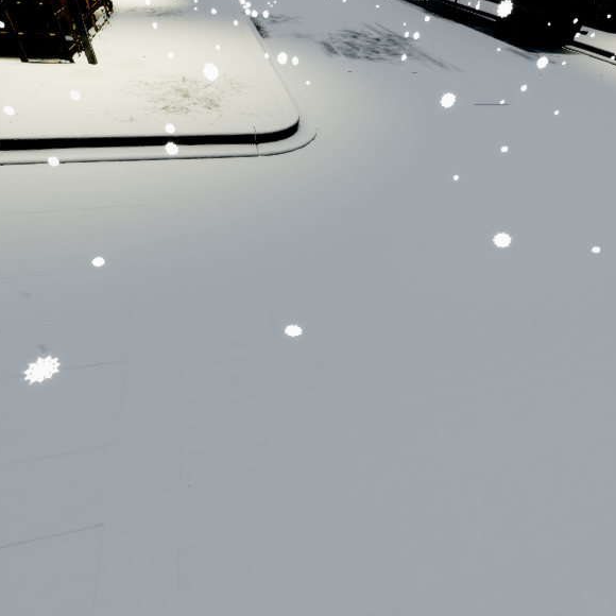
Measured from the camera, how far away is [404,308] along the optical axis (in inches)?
160

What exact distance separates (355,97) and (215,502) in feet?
32.7

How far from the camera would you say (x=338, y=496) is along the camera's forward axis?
265cm

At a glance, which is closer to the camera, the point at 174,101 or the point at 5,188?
the point at 5,188

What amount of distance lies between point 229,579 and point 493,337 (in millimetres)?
3401

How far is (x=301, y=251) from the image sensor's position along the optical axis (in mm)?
4618

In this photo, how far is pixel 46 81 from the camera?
25.1 ft

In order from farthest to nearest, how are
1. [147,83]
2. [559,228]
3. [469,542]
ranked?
[147,83] > [559,228] > [469,542]

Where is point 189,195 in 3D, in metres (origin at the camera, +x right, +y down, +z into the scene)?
(-1.87, -1.77, 5.37)

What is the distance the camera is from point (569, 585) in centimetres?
236

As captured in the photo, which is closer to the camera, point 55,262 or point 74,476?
point 74,476

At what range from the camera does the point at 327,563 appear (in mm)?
2363

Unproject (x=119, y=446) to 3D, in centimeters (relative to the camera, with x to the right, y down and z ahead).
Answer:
(-154, 114, 277)

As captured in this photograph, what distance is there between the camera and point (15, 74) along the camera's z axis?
25.5ft

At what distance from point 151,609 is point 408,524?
1.81 meters

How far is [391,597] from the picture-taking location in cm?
226

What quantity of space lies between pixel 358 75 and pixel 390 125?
3.98 meters

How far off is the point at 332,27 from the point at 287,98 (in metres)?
11.4

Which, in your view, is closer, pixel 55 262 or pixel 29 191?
pixel 55 262

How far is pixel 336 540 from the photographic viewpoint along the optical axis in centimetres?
246

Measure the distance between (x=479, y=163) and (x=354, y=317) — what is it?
525cm

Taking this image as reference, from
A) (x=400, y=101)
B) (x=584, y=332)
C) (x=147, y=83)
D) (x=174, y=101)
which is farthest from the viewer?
(x=400, y=101)

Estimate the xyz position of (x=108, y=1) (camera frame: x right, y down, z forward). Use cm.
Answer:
(-761, -1170, 1304)
